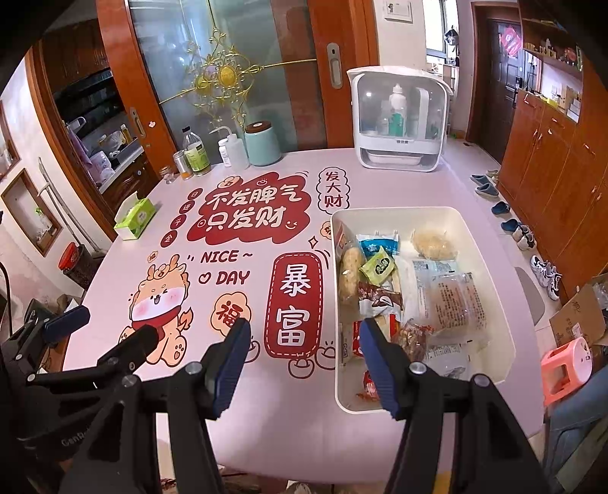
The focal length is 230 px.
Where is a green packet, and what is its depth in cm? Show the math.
Position in the image: (378, 268)
Endpoints: (369, 258), (389, 277)
Size in pixels = sqrt((389 - 369)^2 + (277 - 258)^2) = 28 px
Physical size: about 4.4 cm
Depth = focal length * physical size / size in pixels = 230 * 4.4 / 28 = 36.1 cm
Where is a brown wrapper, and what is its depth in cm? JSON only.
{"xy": [380, 296], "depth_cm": 31.9}
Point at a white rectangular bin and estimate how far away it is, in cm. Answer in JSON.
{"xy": [493, 342], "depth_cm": 23.6}
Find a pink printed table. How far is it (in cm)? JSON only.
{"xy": [266, 410], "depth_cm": 27.7}
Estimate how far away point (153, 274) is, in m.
0.473
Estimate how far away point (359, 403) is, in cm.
26.2
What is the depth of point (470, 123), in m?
2.033
